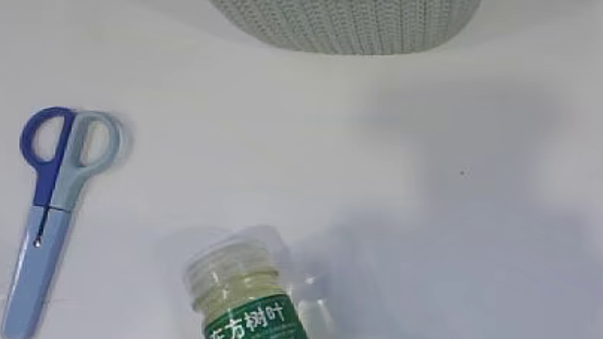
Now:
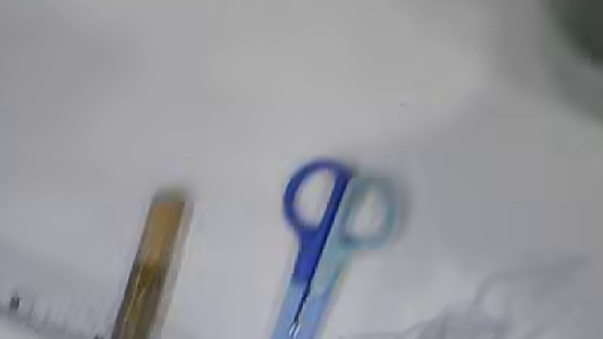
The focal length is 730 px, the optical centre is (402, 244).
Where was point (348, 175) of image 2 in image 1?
[74, 113]
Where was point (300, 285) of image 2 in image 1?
[41, 207]
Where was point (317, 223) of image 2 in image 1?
[51, 156]
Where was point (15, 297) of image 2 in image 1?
out of view
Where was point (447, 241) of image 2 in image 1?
[164, 153]
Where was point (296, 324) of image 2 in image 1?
[40, 237]
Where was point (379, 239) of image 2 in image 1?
[108, 160]
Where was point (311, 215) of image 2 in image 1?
[47, 151]
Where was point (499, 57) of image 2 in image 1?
[191, 10]
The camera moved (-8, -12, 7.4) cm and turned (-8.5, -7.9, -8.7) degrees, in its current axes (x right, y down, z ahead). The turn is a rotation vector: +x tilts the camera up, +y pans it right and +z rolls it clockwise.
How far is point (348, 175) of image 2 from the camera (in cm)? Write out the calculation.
Same point in image 1: (74, 113)
Lens distortion: small
With the camera's turn undone = (74, 113) rotated by (8.5, 7.9, 8.7) degrees = (208, -34)
Disparity in y = -34 - 175 = -209 px
Pixels from centre = -34 - 244 = -278 px
Depth = (focal length * move down - pixels from centre * move ahead) / disparity = (730 * (-12) - (-278) * 7.4) / (-209) = (-8760 - (-2057.2)) / (-209) = -6702.8 / (-209) = 32.1 cm
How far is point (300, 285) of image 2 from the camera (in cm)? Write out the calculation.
Same point in image 1: (41, 207)
Lens distortion: small
With the camera's turn undone = (41, 207) rotated by (8.5, 7.9, 8.7) degrees = (169, 57)
Disparity in y = 57 - 285 = -228 px
Pixels from centre = 57 - 244 = -187 px
Depth = (focal length * move down - pixels from centre * move ahead) / disparity = (730 * (-12) - (-187) * 7.4) / (-228) = (-8760 - (-1383.8)) / (-228) = -7376.2 / (-228) = 32.4 cm
